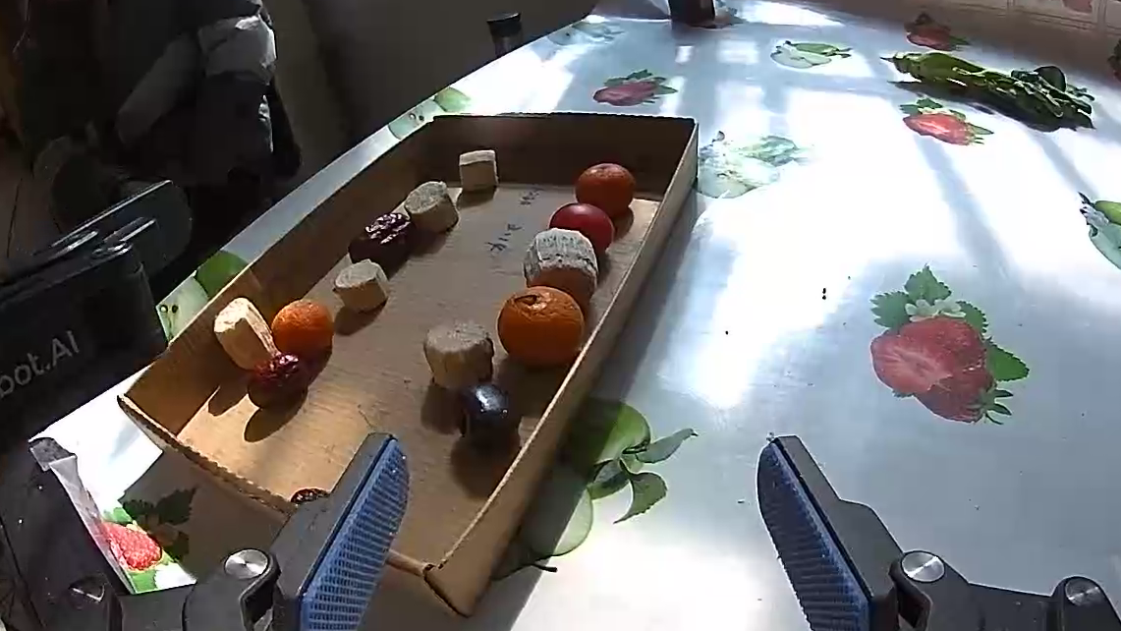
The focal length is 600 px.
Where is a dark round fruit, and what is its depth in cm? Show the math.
Position in the image: (488, 422)
Edges: (477, 384), (495, 447)
Size in the image = √((495 - 477)² + (447 - 384)²) = 66 px
Actual size ≈ 2.4 cm
Distance from the camera = focal length · actual size / size in the image = 600 · 2.4 / 66 = 21.8 cm
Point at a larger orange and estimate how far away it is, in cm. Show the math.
Position in the image: (542, 319)
Edges: (538, 365), (543, 287)
Size in the image = √((543 - 538)² + (365 - 287)²) = 78 px
Actual size ≈ 3.2 cm
Distance from the camera = focal length · actual size / size in the image = 600 · 3.2 / 78 = 24.6 cm
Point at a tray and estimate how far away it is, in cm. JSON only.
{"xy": [188, 400], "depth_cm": 26.3}
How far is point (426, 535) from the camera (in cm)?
19.9
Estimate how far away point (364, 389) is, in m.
0.26
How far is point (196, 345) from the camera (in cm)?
27.0
